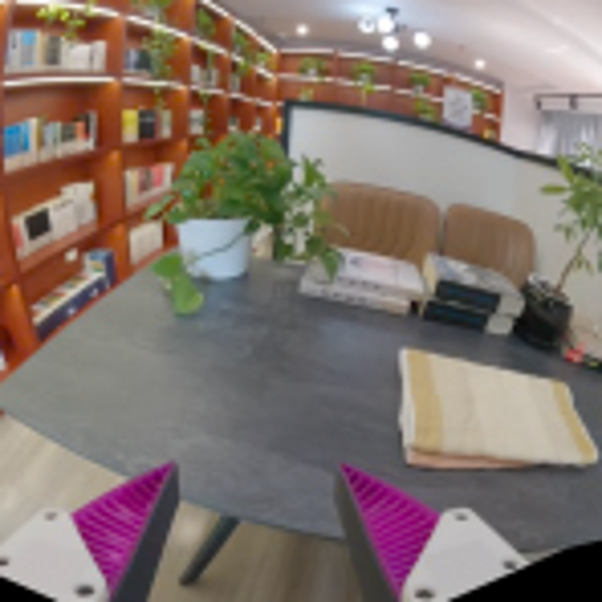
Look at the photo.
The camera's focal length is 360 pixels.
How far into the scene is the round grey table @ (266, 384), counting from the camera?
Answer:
Approximately 447 mm.
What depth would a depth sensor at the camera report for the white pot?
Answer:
Approximately 631 mm.
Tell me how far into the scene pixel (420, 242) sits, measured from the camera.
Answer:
Approximately 1111 mm.
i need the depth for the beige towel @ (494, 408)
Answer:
Approximately 417 mm.
